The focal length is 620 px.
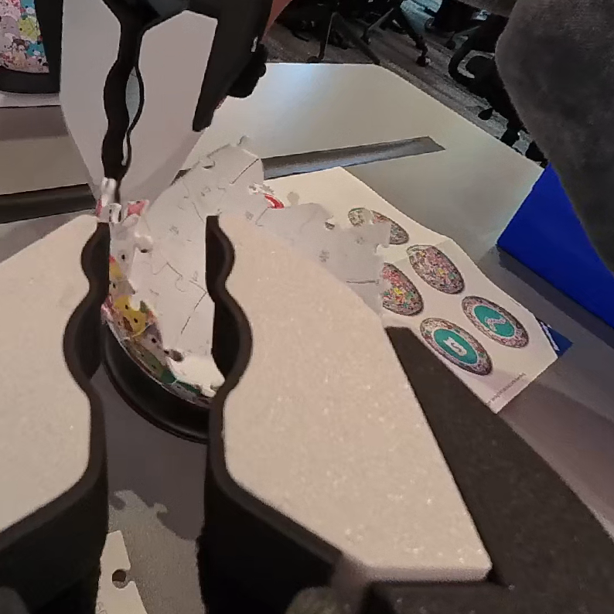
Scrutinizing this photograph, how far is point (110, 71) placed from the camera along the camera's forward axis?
22.1 cm

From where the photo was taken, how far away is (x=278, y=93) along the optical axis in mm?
597

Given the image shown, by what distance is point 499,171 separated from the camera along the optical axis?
2.262ft

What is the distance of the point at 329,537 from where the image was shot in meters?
0.07

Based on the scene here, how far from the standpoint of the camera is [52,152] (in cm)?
35.4

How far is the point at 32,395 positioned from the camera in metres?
0.08

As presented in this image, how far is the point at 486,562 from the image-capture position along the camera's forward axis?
71mm

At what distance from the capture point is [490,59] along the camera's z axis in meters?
2.25
